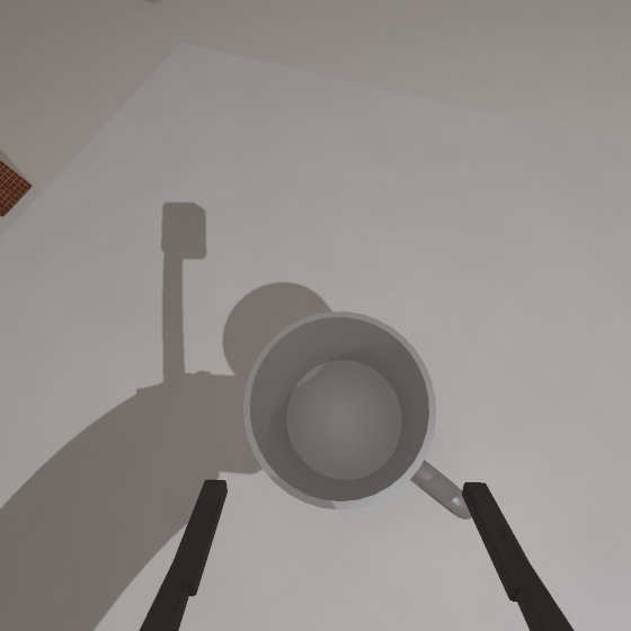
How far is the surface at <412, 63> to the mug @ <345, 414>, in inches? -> 60 in
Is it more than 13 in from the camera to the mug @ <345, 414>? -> no
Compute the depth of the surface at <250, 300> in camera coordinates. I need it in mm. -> 279 mm
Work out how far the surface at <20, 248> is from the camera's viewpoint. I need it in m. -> 0.33 m
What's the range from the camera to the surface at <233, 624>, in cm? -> 20 cm
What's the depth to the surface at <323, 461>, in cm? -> 22 cm
